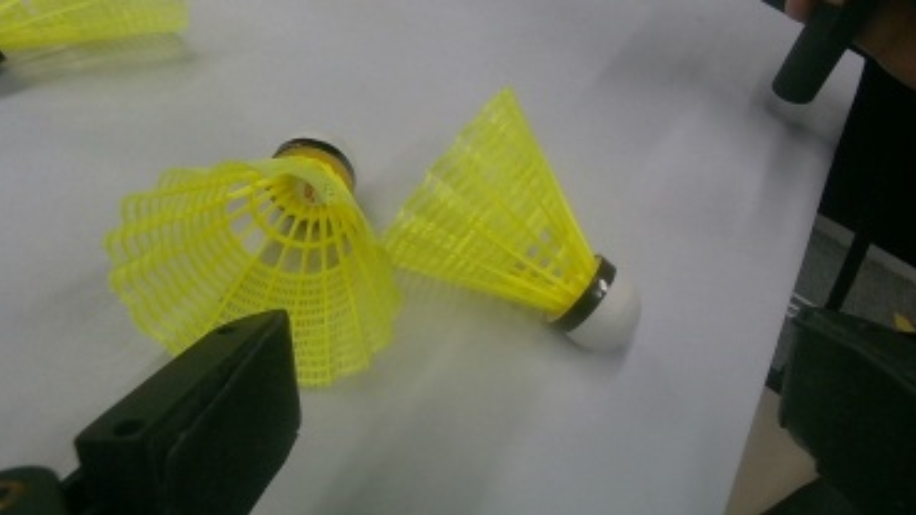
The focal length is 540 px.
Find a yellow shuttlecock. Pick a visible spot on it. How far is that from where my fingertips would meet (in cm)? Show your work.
Where the fingertips would meet: pixel (531, 333), depth: about 11.4 cm
Yellow shuttlecock: pixel (246, 241), depth: about 15.7 cm
Ahead = object depth - fingertip depth = 15.7 - 11.4 = 4.3 cm
Right of the fingertips: about -7.9 cm
Down from the fingertips: about -2.4 cm
Total distance = sqrt(ahead^2 + right^2 + down^2) = sqrt(4.3^2 + (-7.9)^2 + (-2.4)^2) = 9.3 cm
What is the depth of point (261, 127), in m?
0.200
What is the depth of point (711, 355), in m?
0.191
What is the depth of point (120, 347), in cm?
14.2
